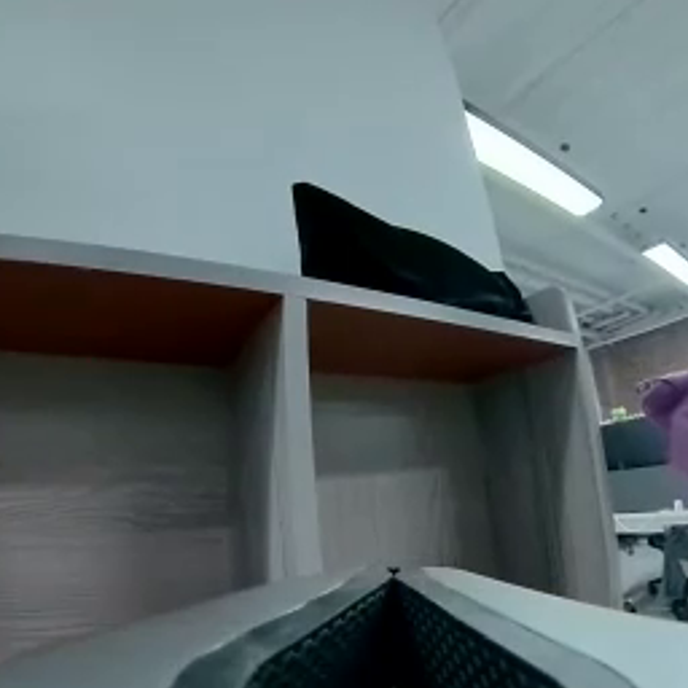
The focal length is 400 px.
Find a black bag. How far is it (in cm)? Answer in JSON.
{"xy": [348, 245], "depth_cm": 29.3}
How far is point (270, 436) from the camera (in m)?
0.195
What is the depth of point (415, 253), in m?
0.331
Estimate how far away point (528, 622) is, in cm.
7.4
